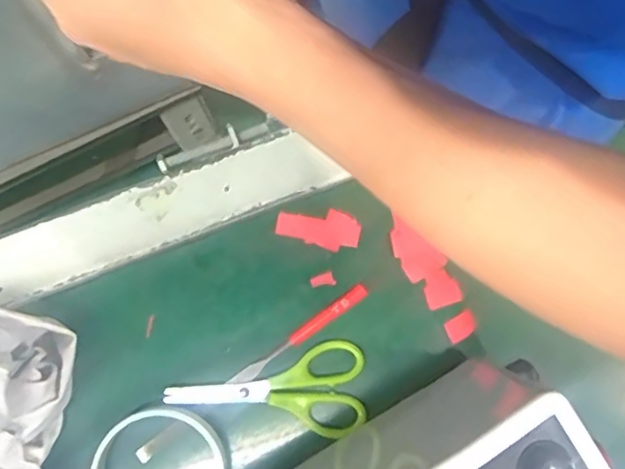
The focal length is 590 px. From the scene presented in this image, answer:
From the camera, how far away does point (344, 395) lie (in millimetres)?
393

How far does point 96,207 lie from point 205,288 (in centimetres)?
9.4

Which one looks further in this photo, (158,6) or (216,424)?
(216,424)

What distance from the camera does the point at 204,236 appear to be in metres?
0.411

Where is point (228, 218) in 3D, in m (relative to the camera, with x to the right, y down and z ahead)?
(-0.059, -0.011, 0.412)

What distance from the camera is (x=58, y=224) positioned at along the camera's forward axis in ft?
1.343

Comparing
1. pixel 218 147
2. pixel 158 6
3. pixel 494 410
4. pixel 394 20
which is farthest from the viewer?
pixel 218 147

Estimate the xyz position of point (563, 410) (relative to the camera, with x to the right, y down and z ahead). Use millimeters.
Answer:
(111, 78, 259)

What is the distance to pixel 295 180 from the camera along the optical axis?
1.357ft

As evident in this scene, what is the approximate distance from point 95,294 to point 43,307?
0.111 ft

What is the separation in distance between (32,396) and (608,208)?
0.329 metres

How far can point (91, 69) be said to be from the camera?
359 mm

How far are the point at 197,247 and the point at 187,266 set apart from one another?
0.049ft

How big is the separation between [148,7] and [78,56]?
0.186m

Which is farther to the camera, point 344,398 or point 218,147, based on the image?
point 218,147

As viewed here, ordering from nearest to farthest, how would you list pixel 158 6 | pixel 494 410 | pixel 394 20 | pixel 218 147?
pixel 158 6
pixel 394 20
pixel 494 410
pixel 218 147

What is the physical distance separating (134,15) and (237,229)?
240mm

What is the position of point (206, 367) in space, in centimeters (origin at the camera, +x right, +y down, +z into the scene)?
(-7.1, 8.9, 39.8)

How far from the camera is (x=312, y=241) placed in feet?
1.346

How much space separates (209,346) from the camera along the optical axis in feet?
1.320

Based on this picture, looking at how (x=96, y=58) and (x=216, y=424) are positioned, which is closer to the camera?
(x=96, y=58)

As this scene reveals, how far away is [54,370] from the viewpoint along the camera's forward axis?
14.56 inches

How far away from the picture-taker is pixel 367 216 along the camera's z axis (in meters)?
0.412
